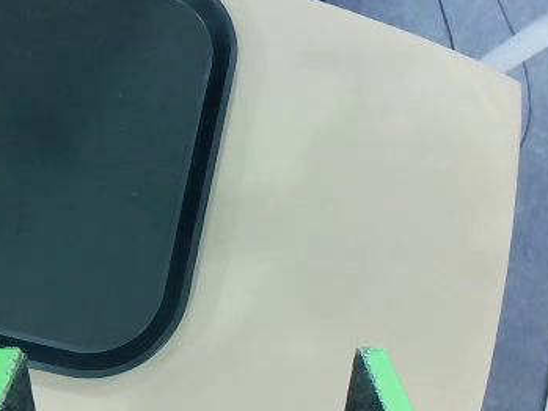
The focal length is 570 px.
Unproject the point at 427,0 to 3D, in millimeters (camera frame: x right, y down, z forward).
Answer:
(434, -565, 1466)

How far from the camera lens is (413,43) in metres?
0.415

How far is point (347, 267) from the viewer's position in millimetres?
371

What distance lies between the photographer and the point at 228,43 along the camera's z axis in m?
0.360

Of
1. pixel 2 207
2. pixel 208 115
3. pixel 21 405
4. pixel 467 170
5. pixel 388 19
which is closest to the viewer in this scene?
pixel 21 405

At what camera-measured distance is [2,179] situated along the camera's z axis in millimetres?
320

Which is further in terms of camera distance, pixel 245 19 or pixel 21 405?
pixel 245 19

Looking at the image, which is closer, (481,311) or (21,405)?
(21,405)

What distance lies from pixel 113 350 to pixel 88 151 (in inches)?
4.86

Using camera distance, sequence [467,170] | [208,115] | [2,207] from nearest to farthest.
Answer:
[2,207] < [208,115] < [467,170]

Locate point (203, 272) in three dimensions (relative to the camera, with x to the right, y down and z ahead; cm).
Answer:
(-4.3, 4.1, 34.7)

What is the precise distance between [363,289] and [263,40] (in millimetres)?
183

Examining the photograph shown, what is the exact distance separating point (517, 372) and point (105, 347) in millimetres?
1309

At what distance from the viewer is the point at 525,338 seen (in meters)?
1.363

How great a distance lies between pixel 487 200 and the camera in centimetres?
40.9

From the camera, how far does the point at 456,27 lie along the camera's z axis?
4.832 feet

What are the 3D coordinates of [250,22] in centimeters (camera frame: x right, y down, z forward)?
(-1.5, -12.8, 38.2)

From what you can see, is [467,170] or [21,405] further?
[467,170]

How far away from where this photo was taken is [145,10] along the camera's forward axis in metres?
0.360

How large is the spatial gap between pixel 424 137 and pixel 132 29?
0.218 metres

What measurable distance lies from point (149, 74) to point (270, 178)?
0.339ft

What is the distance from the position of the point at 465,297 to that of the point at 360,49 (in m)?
0.194

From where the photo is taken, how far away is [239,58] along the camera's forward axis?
1.231 feet
